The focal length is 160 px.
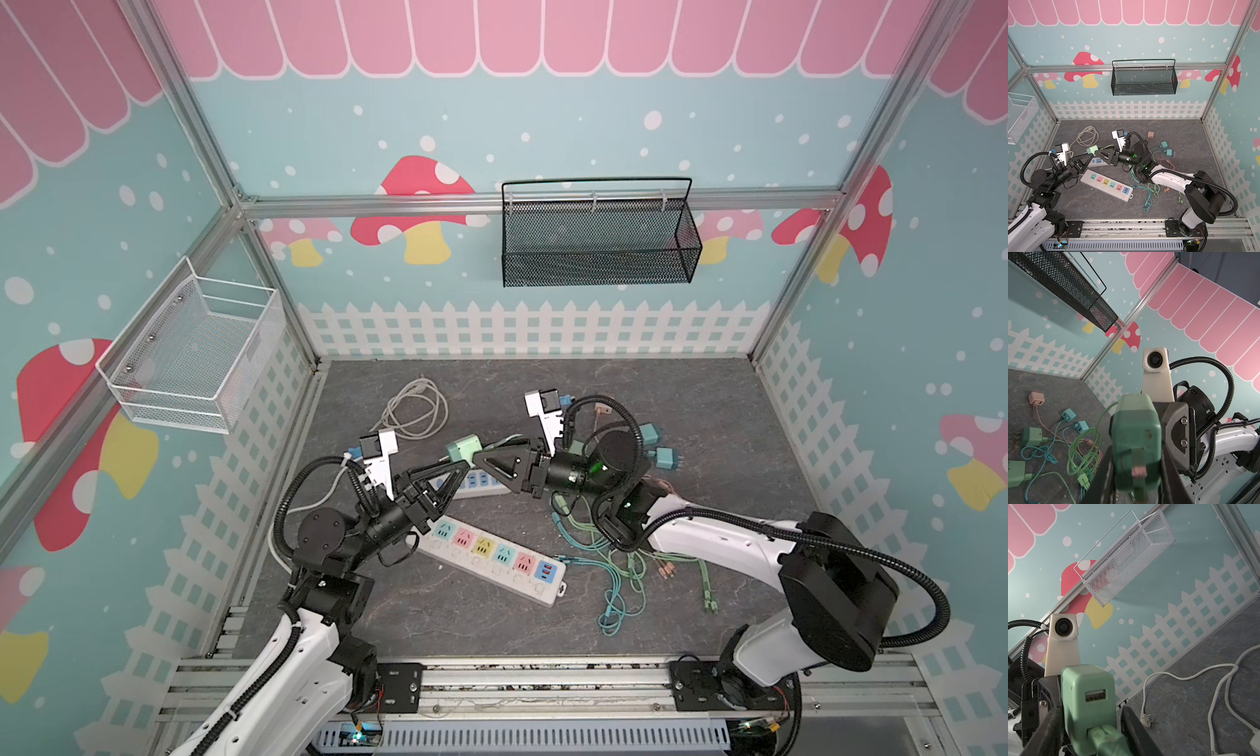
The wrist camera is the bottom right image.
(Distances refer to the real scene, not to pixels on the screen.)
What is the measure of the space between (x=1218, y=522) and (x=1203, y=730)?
1.989 feet

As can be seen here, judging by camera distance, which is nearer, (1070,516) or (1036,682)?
(1036,682)

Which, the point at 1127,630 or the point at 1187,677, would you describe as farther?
the point at 1127,630

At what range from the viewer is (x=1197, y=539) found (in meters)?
0.62

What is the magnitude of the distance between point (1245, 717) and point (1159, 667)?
0.34 metres

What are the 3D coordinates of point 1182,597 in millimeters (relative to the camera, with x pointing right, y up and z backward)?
(168, 115, -654)

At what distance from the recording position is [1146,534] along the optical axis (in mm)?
419

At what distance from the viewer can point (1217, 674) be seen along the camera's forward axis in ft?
1.61

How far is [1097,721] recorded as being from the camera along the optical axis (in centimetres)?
8.7

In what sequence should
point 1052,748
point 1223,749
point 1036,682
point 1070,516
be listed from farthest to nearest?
point 1070,516, point 1223,749, point 1036,682, point 1052,748

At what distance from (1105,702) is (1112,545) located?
20.77 inches

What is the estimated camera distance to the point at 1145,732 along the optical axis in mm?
78

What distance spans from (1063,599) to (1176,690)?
0.46 metres

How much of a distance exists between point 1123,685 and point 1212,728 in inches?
14.09

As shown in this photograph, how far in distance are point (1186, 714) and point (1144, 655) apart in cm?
26.1

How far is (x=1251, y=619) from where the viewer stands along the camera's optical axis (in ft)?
1.88

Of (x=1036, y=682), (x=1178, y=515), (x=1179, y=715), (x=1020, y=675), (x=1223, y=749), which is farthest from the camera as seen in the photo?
(x=1178, y=515)

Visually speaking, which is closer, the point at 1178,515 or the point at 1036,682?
the point at 1036,682

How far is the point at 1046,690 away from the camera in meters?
0.13

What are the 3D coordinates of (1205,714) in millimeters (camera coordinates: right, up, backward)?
(156, -184, -425)

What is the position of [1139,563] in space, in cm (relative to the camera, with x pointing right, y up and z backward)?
(0.9, 16.6, -43.7)

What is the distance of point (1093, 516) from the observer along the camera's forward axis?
1.674ft

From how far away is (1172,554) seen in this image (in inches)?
23.98
